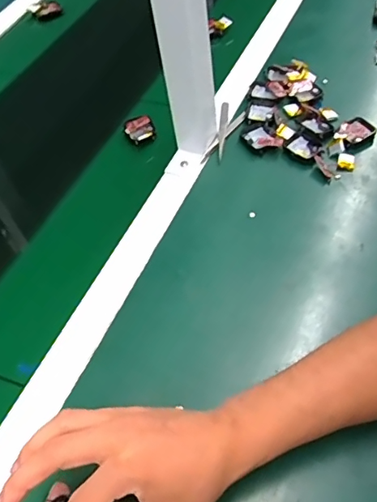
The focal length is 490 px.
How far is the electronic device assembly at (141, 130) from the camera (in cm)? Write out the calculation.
Edges: (124, 134), (153, 123)
Real span ~ 4.0 cm
Span in pixels = sqrt((153 - 124)**2 + (134 - 123)**2) = 31 px
Depth = focal length * real span / span in pixels = 490 * 4.0 / 31 = 63.2 cm
